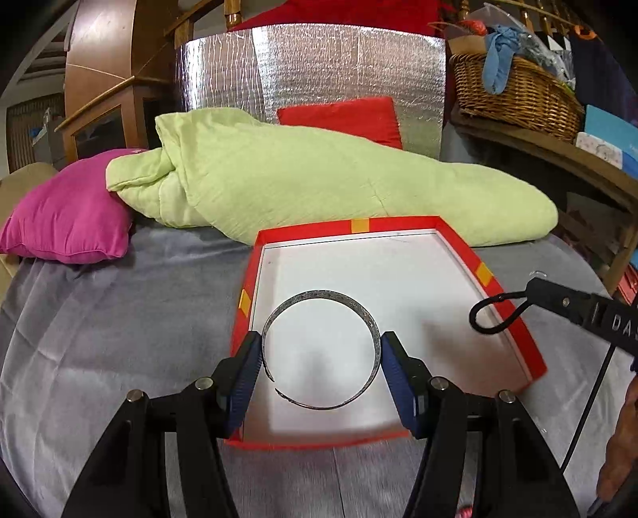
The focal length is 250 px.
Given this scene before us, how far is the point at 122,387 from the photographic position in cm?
16.7

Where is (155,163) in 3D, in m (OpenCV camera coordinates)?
(-0.259, -0.176, 0.296)

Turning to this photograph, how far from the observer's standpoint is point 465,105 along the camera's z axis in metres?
0.54

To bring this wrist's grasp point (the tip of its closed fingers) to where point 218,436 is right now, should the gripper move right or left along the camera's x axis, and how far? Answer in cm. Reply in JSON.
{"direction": "left", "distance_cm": 3.2}

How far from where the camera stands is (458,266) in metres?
0.28

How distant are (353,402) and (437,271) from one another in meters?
0.19

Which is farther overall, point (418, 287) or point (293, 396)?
point (418, 287)

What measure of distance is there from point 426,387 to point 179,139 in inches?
16.50

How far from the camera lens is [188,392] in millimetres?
66

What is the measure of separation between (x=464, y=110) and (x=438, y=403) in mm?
872

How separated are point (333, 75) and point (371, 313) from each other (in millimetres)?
843

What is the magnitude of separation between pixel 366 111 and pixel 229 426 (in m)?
0.89

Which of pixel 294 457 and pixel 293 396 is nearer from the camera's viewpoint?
pixel 294 457

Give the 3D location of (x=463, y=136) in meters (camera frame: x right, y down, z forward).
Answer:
(0.615, -0.585, 0.792)

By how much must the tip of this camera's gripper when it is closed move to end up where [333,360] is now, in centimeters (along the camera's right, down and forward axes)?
(1.3, 3.9, 7.1)

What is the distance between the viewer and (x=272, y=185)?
296mm

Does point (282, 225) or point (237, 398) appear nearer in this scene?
point (237, 398)

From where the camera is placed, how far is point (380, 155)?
321 mm

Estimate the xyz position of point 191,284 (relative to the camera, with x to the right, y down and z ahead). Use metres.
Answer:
(-0.173, 0.015, 0.301)

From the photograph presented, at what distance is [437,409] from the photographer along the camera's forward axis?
2.50 inches

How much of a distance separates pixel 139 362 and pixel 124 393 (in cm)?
4.2

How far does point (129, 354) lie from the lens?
20.2 centimetres

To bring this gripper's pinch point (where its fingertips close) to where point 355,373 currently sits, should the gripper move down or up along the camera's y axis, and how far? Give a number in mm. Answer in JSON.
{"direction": "down", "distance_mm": 48}

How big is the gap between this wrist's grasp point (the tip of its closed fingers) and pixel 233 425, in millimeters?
72

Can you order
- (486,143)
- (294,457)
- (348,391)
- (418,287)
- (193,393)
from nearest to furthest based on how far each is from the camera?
(193,393)
(294,457)
(348,391)
(418,287)
(486,143)

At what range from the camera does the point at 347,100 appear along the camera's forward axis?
71.0cm

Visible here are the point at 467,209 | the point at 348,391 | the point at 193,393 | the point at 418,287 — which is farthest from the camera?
the point at 467,209
